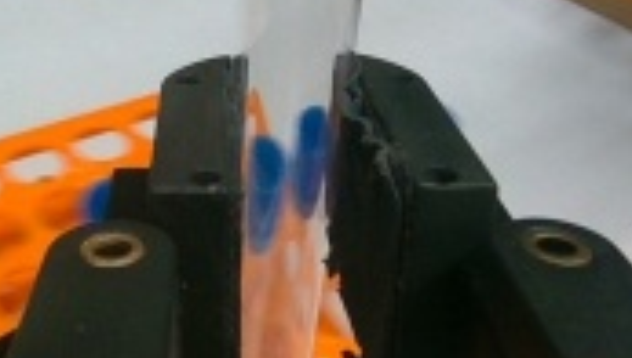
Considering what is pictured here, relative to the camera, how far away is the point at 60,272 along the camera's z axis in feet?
0.219

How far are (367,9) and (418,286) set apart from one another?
379mm

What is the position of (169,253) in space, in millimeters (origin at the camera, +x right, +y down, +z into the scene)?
(-13, 7, 70)

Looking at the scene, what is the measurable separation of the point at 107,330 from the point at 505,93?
0.363 meters

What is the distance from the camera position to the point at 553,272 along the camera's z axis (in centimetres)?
7.2

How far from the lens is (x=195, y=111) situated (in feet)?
0.284

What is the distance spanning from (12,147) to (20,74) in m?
0.119

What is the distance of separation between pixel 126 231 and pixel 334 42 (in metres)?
0.026

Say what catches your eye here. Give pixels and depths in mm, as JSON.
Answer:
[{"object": "capped tube", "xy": [297, 115], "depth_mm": 80}]

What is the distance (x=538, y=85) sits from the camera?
415mm

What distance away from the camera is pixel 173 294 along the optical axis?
0.219 ft

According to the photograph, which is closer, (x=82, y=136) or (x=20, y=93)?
(x=82, y=136)

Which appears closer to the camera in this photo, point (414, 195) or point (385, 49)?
point (414, 195)

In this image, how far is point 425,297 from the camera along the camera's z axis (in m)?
0.079

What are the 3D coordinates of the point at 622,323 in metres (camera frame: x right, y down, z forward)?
(0.023, 0.011, 0.066)

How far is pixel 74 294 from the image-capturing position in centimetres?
6.4

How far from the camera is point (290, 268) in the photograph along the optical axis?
0.094 m

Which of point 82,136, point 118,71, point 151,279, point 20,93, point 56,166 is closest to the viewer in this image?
point 151,279
